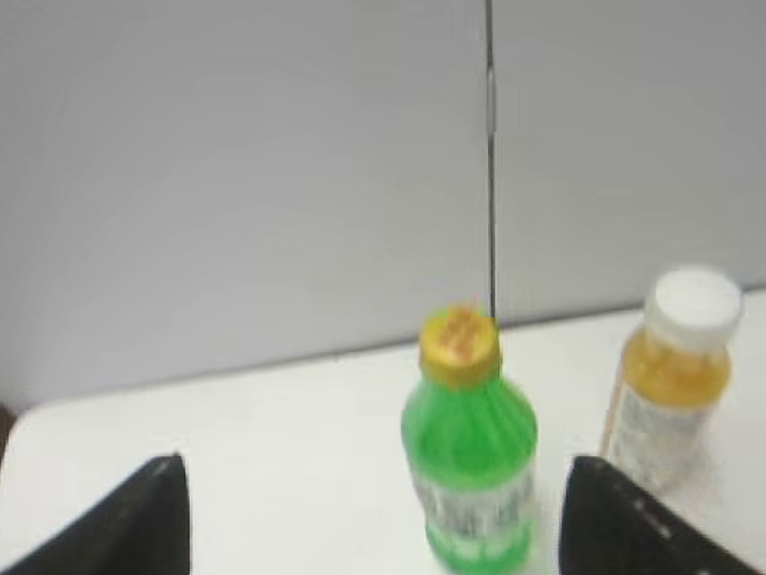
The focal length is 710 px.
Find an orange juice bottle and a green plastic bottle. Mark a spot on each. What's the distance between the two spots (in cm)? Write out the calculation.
Orange juice bottle: at (671, 381), depth: about 35.8 cm
Green plastic bottle: at (471, 451), depth: about 30.8 cm
Gap across the image: about 11.1 cm
Depth gap = 35.8 - 30.8 = 5.0 cm
Total distance = sqrt(gap across the image^2 + depth gap^2) = sqrt(11.1^2 + 5.0^2) = 12.2 cm
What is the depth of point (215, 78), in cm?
36.8
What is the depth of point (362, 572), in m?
0.465
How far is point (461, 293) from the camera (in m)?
0.525
